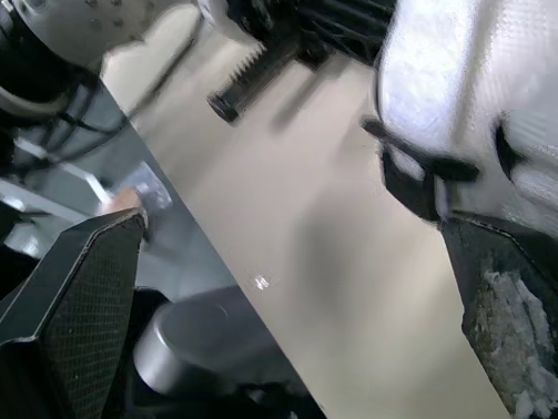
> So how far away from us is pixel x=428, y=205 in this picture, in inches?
It's roughly 4.2 inches from the lens.
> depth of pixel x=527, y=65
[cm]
That's 7.2 centimetres.
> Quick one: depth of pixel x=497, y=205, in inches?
Roughly 3.6 inches from the viewpoint.
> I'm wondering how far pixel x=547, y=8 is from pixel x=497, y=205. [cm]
About 3.8 centimetres.
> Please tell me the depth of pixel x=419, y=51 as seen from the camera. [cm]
9.2 centimetres.
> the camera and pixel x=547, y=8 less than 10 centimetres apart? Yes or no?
Yes.
